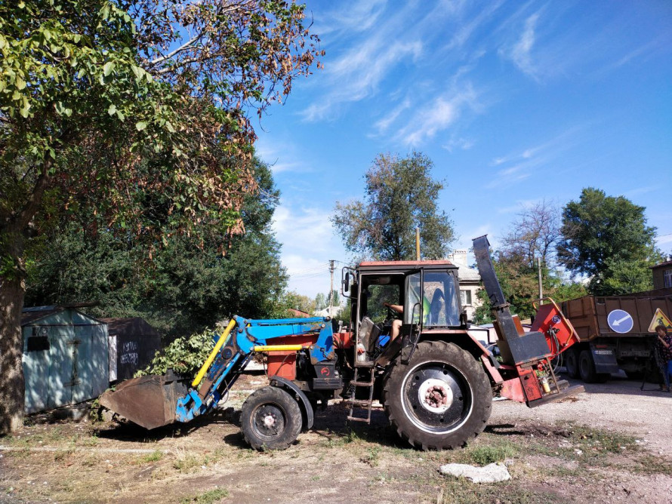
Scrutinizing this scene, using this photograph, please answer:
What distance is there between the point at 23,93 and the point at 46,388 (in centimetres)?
754

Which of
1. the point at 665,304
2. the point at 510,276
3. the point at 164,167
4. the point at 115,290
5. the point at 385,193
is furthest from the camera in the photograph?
the point at 510,276

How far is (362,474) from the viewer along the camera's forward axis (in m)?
5.74

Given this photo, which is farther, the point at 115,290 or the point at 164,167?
the point at 115,290

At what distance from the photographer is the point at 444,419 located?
684 centimetres

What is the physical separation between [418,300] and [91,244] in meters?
15.9

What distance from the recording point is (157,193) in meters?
10.2

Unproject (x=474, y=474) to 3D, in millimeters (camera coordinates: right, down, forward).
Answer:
(1530, 2464, 5488)

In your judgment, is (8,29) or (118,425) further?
(118,425)

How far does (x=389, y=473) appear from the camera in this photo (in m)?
5.75

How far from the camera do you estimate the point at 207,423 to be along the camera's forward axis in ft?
28.5

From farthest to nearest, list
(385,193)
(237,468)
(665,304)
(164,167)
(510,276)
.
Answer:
(510,276), (385,193), (665,304), (164,167), (237,468)

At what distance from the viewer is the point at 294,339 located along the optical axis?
7.83 meters

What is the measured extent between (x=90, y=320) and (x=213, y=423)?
6.41 metres

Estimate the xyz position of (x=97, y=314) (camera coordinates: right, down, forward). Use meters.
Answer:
(-9.31, 2.43, 19.42)

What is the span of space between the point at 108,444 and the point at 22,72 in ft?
17.2

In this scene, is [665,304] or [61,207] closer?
[61,207]

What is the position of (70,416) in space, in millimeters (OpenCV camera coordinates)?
(-5244, 3260, 9820)

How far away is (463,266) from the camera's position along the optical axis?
39.8 metres

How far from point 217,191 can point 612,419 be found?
7.96 meters

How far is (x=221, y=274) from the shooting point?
20.6m

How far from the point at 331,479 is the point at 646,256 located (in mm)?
48949

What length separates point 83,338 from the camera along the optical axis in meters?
12.6
